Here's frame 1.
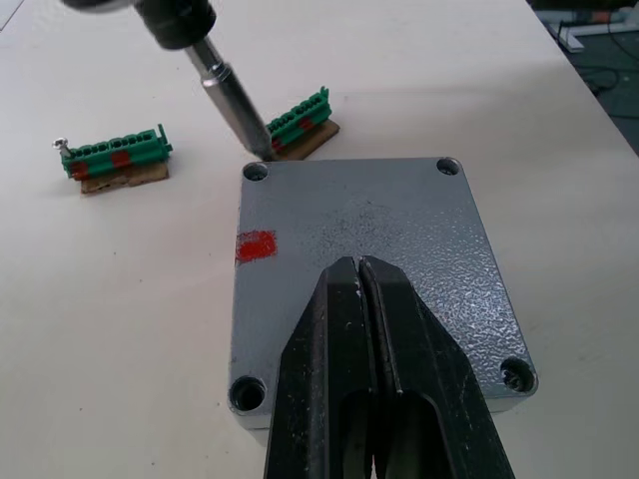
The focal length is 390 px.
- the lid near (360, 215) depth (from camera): 4.5 inches
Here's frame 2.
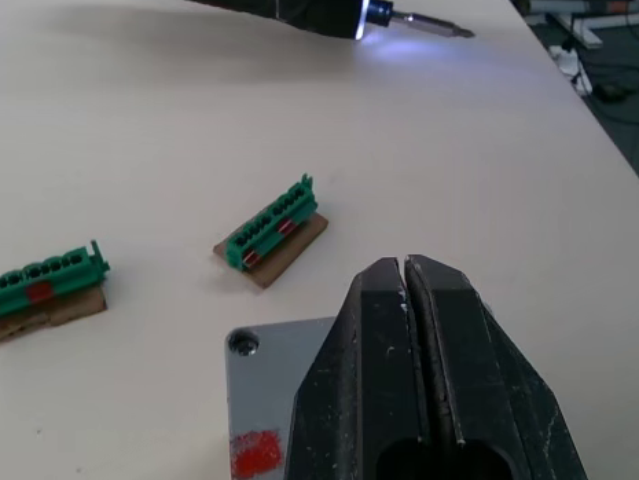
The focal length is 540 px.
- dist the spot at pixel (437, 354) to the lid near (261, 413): 2.5 inches
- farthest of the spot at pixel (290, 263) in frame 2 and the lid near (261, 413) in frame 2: the spot at pixel (290, 263) in frame 2
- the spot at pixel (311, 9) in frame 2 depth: 10.7 inches
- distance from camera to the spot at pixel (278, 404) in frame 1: 2.4 inches
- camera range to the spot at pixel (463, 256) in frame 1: 4.2 inches
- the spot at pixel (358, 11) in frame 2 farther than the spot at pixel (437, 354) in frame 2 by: 8.1 inches
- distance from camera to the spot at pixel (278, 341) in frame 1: 3.5 inches
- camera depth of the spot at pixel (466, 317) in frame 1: 3.8 inches
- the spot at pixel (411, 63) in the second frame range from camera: 11.7 inches
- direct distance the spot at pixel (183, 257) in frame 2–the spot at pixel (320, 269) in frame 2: 2.1 inches
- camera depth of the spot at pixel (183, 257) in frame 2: 8.4 inches
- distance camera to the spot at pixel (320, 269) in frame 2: 8.4 inches
